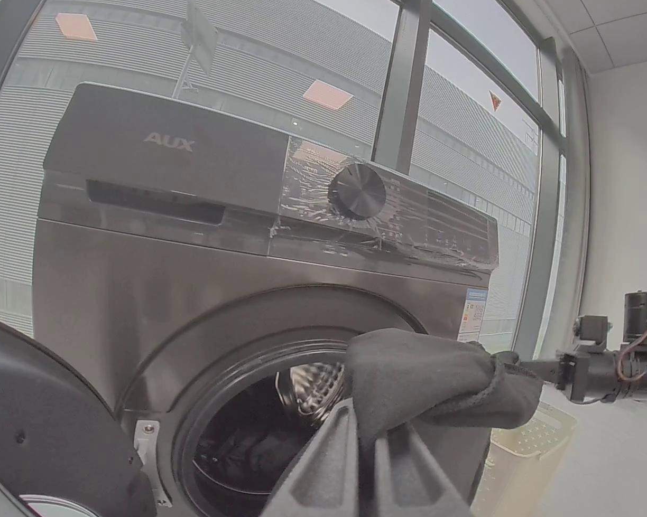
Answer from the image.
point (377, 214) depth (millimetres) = 283
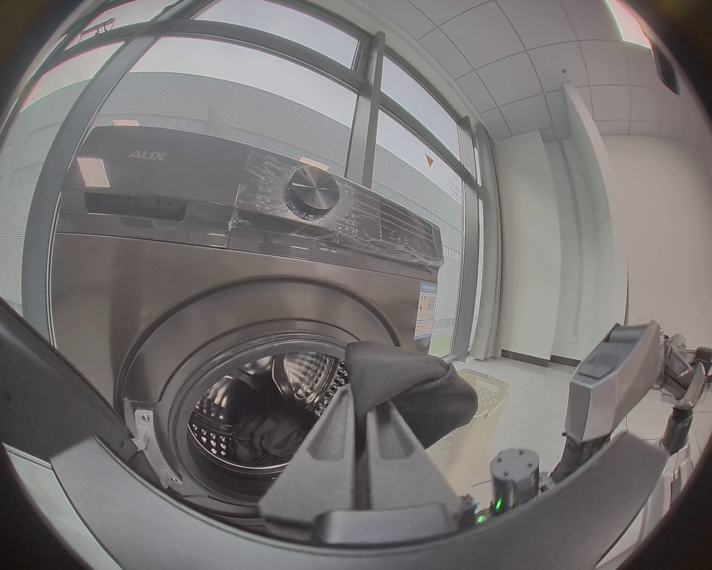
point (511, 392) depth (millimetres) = 1058
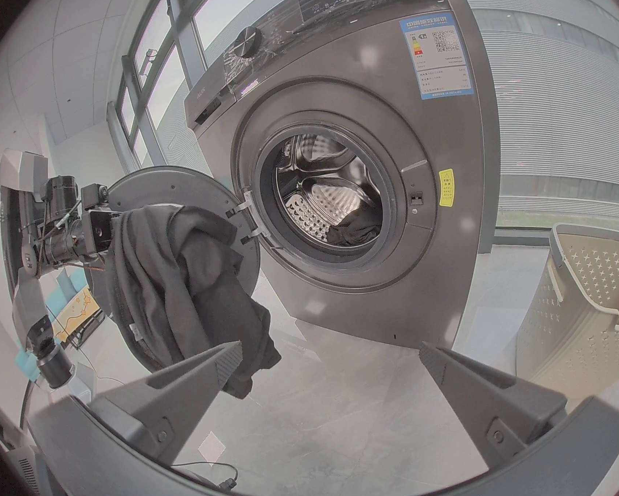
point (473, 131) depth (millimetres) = 155
